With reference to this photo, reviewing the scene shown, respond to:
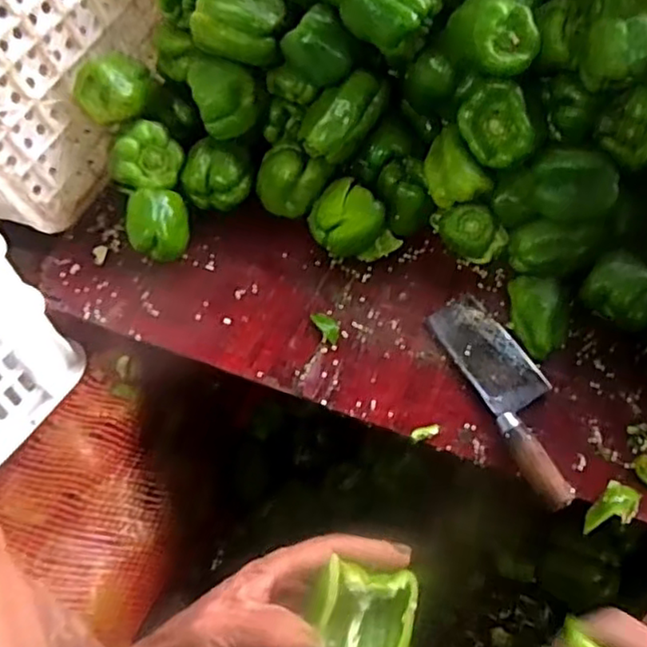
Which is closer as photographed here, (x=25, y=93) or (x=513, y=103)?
(x=513, y=103)

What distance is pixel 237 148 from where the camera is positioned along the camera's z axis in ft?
2.28

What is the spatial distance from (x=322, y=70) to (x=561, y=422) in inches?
15.87

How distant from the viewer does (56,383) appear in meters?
0.69

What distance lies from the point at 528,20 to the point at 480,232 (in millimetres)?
198

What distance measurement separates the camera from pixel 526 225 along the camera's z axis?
62.3 cm

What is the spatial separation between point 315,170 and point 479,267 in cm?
19.8

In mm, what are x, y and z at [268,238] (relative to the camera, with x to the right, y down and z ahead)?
(-51, -91, 689)

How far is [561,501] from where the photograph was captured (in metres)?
0.53

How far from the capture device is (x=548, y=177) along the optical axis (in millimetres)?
572

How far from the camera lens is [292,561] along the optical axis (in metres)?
0.40

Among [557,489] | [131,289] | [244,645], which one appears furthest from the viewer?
[131,289]

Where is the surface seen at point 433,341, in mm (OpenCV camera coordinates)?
(112, 17, 625)

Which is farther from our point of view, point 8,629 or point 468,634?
point 468,634

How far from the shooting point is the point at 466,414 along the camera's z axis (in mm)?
592

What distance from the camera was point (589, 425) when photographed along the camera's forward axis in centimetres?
57.9

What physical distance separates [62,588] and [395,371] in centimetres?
35.5

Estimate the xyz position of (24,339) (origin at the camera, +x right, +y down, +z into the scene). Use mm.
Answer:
(-256, 11, 630)

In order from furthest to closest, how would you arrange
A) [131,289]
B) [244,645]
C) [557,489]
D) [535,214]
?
[131,289]
[535,214]
[557,489]
[244,645]

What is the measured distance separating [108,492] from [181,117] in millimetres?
391

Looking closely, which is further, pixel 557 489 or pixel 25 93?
pixel 25 93

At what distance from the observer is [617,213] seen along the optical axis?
0.61 meters

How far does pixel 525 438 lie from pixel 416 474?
237 mm
